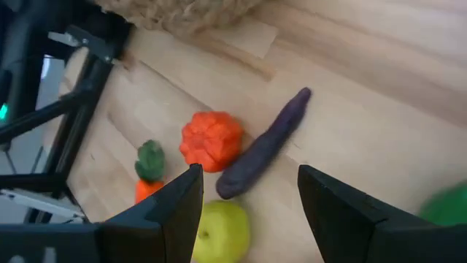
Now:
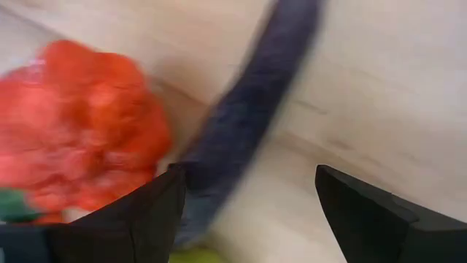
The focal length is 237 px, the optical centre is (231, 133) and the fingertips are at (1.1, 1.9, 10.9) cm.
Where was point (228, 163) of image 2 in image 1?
[259, 162]
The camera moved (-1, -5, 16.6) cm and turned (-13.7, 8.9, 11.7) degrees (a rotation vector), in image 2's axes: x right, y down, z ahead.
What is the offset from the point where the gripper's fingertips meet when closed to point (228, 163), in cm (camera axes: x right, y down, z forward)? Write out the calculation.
Same point in image 1: (259, 162)
Lens distortion: small
With the camera's turn undone = (259, 162) rotated by (13.7, -8.9, -11.7) degrees = (222, 103)
Parallax in y = 103 − 163 = -60 px
Pixels from centre = 103 − 133 = -30 px
Depth = (focal length × move down − pixels from centre × move ahead) / parallax = (237 × (-5) − (-30) × 16.6) / (-60) = (-1185 − (-498)) / (-60) = -687 / (-60) = 11.4 cm
Right of the camera = (x − centre x) × depth / focal length = (228 − 231) × 11.4 / 237 = -0.1 cm
Down from the camera = (y − centre y) × depth / focal length = (163 − 133) × 11.4 / 237 = 1.4 cm
Offset = (right, down, depth) − fingertips = (-0.1, 1.4, 11.4) − (1.1, 1.9, 10.9) = (-1.2, -0.5, 0.5) cm
Between the fingers? maybe
